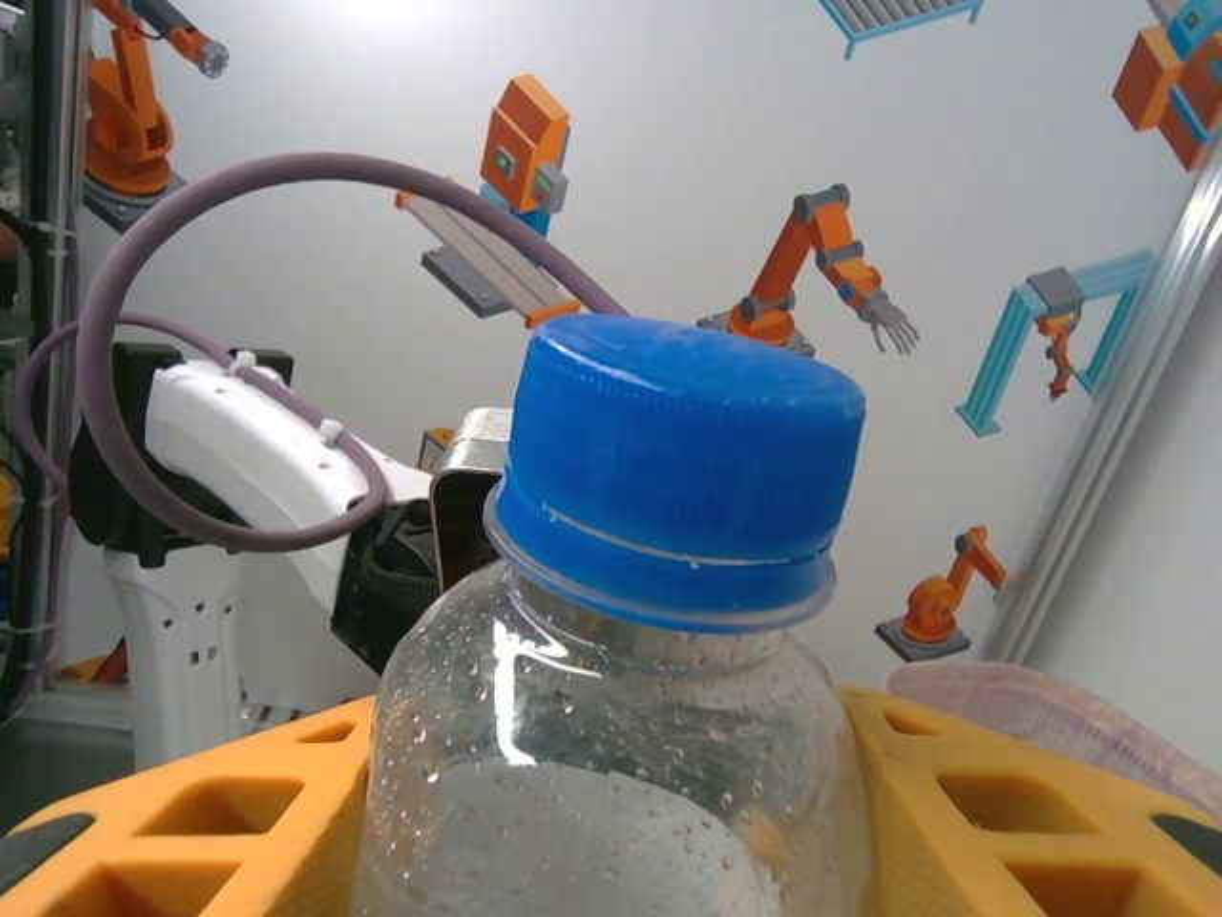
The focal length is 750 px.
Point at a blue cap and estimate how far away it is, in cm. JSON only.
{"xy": [673, 491], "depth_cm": 6.4}
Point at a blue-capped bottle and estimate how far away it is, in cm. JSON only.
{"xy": [613, 736], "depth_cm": 6.5}
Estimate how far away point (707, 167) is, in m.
0.68
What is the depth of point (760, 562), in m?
0.07
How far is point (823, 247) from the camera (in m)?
0.72
